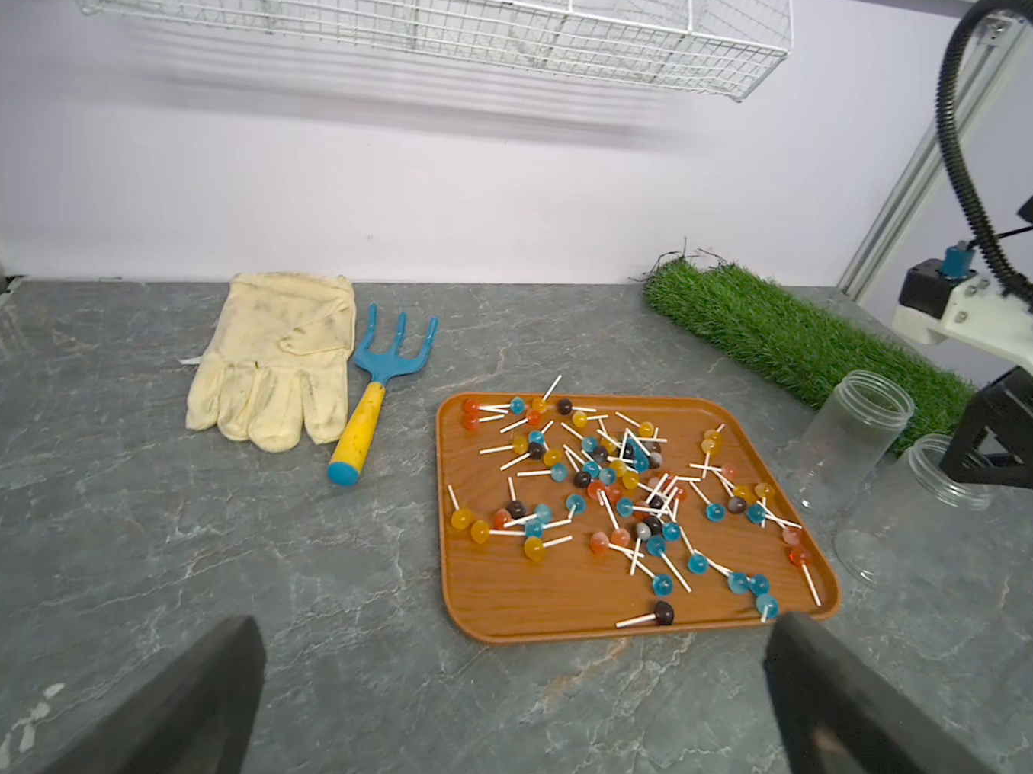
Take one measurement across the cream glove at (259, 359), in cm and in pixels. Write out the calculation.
True size ~ 12.9 cm
Opposite edges: (203, 355), (346, 367)
Apparent size = sqrt((346 - 203)**2 + (367 - 355)**2) = 144 px
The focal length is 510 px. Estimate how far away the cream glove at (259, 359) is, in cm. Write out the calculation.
Depth = focal length * true size / apparent size = 510 * 12.9 / 144 = 45.7 cm
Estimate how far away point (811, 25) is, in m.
0.618
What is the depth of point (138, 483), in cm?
37.8
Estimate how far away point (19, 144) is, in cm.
51.0
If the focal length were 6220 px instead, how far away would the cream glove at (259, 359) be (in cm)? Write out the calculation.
Depth = focal length * true size / apparent size = 6220 * 12.9 / 144 = 557.2 cm
